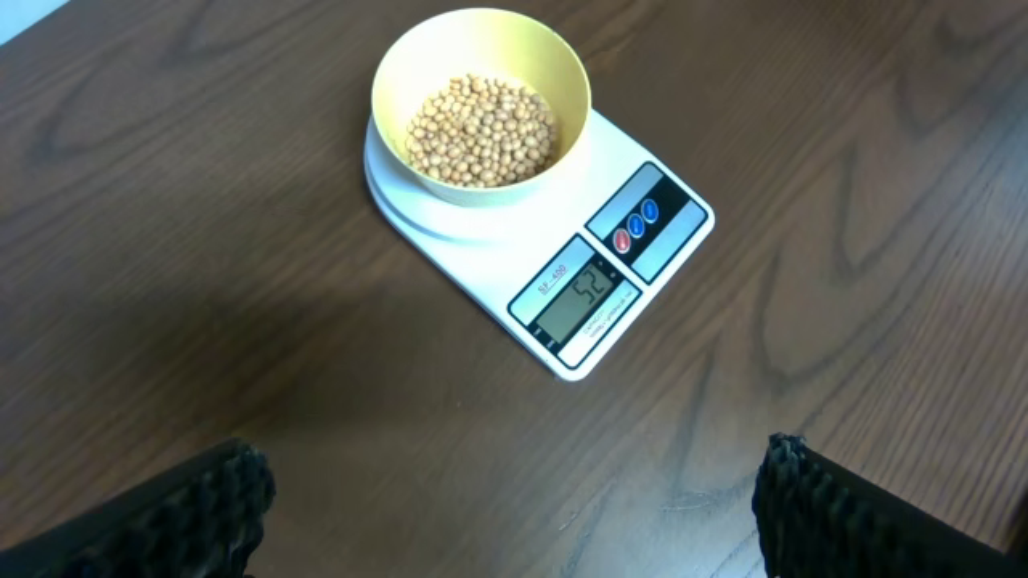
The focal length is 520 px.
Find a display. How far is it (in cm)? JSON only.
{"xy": [580, 297], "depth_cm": 31.5}
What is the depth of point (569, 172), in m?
0.329
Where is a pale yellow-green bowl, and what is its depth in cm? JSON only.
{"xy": [484, 40], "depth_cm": 31.4}
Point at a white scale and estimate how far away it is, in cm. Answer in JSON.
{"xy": [562, 259], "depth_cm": 32.0}
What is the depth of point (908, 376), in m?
0.326
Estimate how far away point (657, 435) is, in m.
0.308
